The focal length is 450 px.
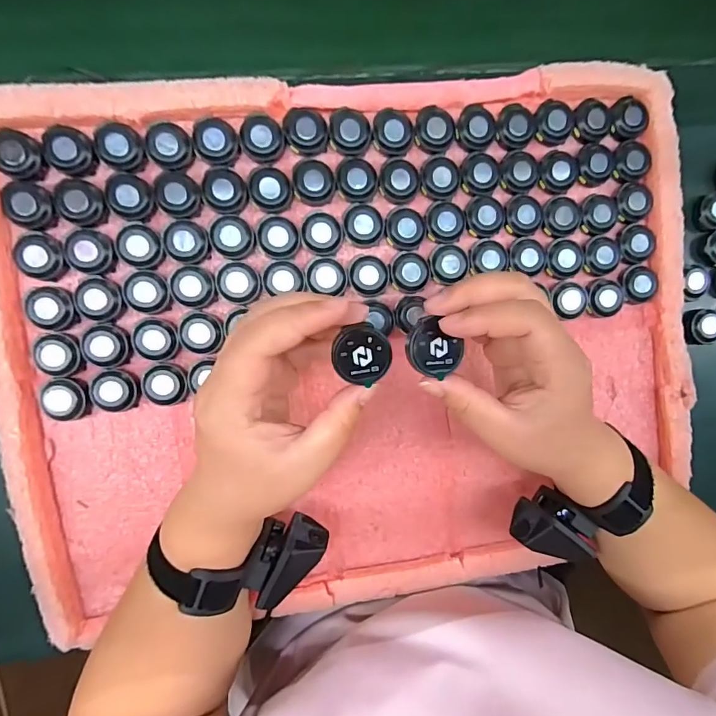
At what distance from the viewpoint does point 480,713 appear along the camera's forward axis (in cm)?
22.6

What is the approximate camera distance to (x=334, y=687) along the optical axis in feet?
0.842

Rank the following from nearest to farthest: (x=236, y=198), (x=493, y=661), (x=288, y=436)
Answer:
(x=288, y=436) → (x=493, y=661) → (x=236, y=198)

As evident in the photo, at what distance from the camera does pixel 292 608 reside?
0.335 metres

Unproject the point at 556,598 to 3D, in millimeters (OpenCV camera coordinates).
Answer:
(205, 247, 421)

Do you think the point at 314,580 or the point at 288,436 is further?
the point at 314,580

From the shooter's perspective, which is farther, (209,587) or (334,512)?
(334,512)

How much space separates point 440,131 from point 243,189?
5.73 inches

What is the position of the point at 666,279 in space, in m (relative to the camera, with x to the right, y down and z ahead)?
(0.246, -0.062, 0.328)

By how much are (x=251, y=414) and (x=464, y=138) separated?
0.256m

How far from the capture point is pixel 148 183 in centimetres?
33.4

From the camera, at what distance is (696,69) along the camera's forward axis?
1.212 ft

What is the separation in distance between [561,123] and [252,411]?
30.4 centimetres

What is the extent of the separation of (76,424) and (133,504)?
0.069 meters

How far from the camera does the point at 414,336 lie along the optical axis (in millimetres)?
221

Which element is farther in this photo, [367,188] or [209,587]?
[367,188]

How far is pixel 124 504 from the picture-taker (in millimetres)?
345

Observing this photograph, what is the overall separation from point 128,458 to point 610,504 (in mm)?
333

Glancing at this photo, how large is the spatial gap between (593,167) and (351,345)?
255 mm

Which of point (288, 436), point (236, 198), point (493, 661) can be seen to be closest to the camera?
point (288, 436)

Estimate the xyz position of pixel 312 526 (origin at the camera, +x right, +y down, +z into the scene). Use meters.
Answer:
(-0.028, 0.114, 0.303)

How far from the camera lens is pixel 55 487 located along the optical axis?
0.344 meters

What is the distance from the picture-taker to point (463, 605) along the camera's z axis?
31.9 cm
